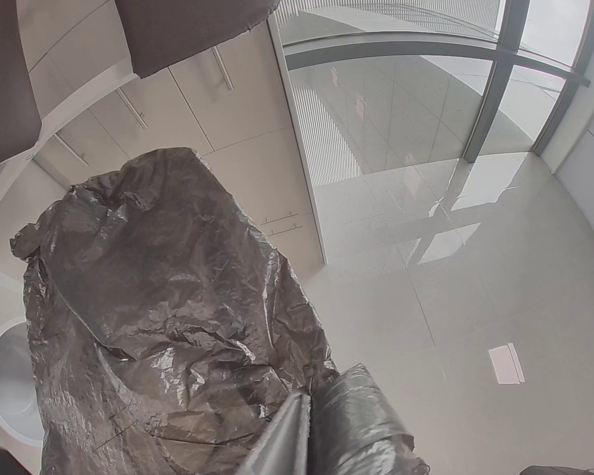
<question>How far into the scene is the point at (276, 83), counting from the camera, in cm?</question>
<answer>I'd say 48.7 cm.</answer>
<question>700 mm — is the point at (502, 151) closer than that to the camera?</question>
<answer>no</answer>
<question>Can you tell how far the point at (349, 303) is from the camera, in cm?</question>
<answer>Roughly 108.0 cm.</answer>
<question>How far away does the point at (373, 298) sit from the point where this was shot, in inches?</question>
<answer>About 42.1 in.</answer>
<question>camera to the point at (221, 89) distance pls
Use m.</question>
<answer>Maybe 0.474 m.</answer>
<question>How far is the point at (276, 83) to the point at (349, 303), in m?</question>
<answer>Straight line: 0.958 m.</answer>
